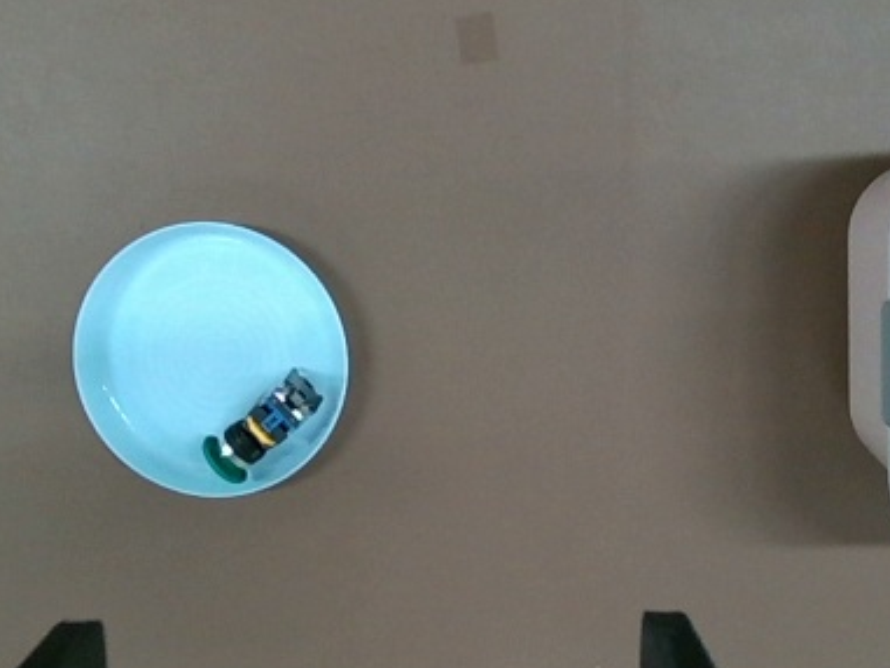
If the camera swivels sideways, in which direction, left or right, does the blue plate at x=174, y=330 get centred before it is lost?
Left
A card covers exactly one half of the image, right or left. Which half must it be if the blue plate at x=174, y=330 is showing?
Right
